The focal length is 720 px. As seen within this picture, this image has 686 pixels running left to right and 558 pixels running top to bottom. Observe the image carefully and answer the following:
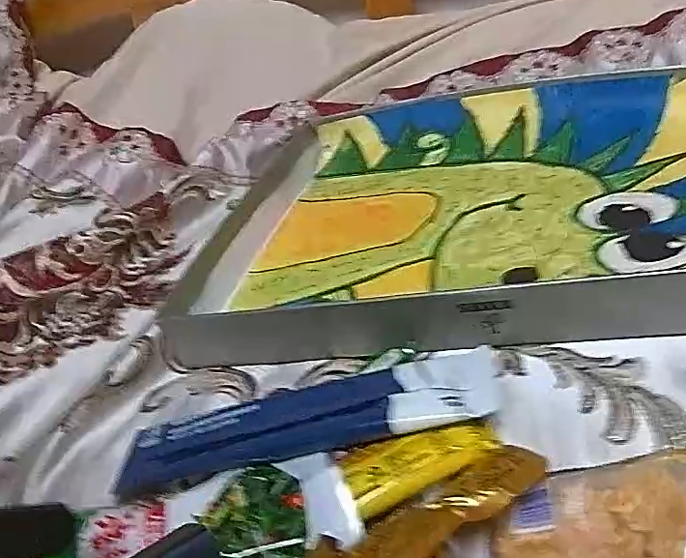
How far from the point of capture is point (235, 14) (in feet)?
2.143

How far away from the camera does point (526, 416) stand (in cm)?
27.2

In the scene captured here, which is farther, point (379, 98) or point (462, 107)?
point (379, 98)

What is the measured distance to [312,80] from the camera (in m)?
0.604

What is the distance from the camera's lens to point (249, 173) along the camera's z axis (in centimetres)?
54.8

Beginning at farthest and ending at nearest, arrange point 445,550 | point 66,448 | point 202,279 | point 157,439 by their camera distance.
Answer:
point 202,279
point 66,448
point 157,439
point 445,550

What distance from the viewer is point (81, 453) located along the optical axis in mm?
332

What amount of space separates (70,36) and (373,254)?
0.553m

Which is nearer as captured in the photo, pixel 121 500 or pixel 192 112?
pixel 121 500

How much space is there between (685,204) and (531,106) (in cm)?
16.1

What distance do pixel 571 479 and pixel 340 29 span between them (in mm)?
514

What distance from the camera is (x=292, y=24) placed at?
64.2 centimetres

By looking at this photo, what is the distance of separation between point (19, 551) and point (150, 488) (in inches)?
4.00

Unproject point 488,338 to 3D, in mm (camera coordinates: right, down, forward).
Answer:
(62, 26, 307)

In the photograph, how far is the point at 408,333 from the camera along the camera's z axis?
31.9 cm

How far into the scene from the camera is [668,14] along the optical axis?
50.0 centimetres

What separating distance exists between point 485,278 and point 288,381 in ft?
0.364

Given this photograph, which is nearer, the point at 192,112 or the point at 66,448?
the point at 66,448

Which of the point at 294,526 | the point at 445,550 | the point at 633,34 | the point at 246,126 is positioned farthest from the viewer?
the point at 246,126

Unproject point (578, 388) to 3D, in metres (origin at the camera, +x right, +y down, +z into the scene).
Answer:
(0.092, 0.043, 0.273)

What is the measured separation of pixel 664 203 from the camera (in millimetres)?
364

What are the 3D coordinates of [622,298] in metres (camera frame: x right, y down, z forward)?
(0.112, 0.007, 0.278)

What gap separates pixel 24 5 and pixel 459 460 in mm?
769
